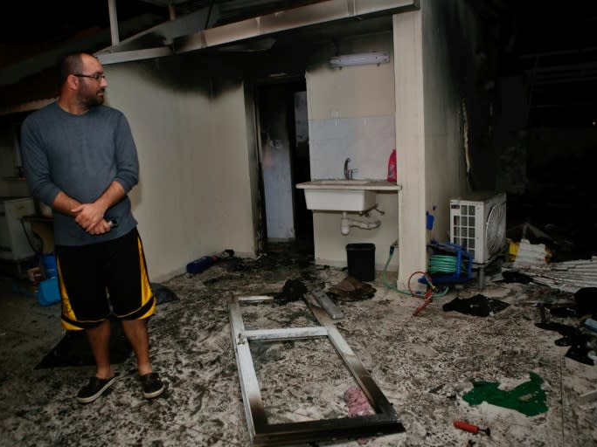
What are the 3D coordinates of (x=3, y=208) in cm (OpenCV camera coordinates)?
(-365, -19, 523)

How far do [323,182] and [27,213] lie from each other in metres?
3.84

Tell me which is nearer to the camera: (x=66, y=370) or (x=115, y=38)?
(x=66, y=370)

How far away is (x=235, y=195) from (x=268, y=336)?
2.81m

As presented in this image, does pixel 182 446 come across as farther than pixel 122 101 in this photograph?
No

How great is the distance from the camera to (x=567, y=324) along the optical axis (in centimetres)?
330

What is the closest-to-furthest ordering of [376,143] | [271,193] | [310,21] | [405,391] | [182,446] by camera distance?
[182,446]
[405,391]
[310,21]
[376,143]
[271,193]

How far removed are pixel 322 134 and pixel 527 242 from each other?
2562 millimetres

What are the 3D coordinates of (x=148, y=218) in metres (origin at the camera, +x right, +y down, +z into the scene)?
(-1.63, -0.05, 4.63)

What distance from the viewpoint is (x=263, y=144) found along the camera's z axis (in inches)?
257

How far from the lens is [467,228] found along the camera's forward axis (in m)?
4.23

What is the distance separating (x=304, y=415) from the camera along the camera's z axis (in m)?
2.36

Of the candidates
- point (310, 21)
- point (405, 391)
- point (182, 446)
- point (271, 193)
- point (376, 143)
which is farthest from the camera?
point (271, 193)

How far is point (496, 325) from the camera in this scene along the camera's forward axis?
3350 millimetres

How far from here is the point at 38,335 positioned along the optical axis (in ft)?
11.9

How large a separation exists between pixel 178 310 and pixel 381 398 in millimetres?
2301

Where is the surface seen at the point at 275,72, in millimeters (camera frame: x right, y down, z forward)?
(-272, -1807, 5098)

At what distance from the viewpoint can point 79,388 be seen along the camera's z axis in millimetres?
2740

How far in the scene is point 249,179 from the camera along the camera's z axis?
5.48 m

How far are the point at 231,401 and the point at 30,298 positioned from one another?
130 inches

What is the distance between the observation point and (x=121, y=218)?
2.46 m

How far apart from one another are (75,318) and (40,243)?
356cm

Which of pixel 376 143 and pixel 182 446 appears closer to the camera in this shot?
pixel 182 446
